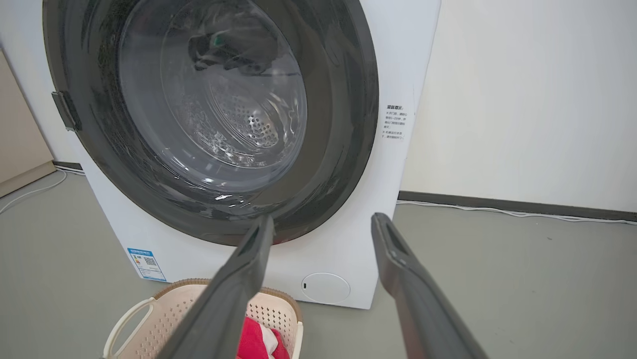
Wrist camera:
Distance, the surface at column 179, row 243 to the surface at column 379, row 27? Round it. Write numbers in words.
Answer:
Twenty-two inches.
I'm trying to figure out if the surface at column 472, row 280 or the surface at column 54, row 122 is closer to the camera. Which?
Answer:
The surface at column 472, row 280.
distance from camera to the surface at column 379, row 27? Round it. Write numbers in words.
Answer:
Twelve inches.
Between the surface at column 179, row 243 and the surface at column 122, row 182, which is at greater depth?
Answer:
The surface at column 179, row 243.
